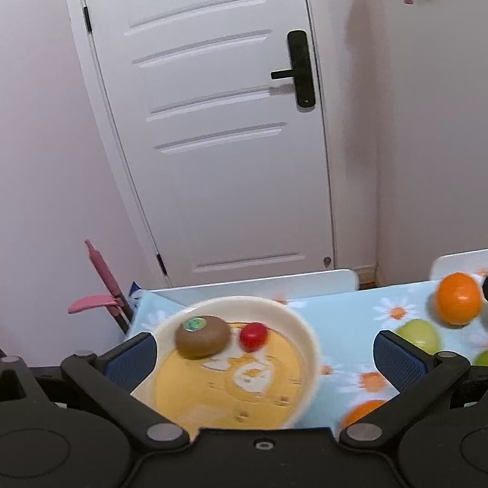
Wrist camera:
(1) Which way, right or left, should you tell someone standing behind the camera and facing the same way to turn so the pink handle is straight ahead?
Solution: Left
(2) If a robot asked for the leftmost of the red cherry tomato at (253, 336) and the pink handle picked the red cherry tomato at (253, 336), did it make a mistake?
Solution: Yes
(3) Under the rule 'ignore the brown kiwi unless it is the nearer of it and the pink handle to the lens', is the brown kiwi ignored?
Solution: No
